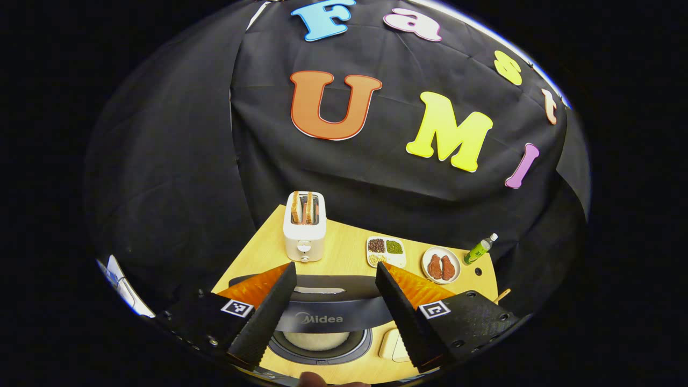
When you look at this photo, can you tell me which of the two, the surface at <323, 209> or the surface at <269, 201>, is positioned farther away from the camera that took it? surface at <269, 201>
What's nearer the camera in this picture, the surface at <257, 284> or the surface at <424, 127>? surface at <257, 284>
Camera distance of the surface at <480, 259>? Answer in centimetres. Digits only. 54.1
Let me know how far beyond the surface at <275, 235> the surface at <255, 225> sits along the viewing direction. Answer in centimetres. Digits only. 36.2
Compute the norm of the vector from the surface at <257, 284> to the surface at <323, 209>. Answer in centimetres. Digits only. 39.6
